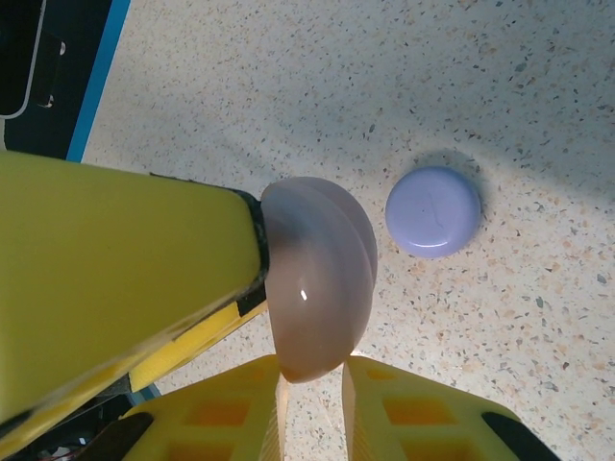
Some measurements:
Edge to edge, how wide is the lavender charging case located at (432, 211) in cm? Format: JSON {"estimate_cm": 4.8}
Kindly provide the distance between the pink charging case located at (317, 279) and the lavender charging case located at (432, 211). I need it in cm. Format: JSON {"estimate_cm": 13.0}
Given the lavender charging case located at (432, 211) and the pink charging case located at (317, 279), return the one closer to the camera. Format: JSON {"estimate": "pink charging case"}
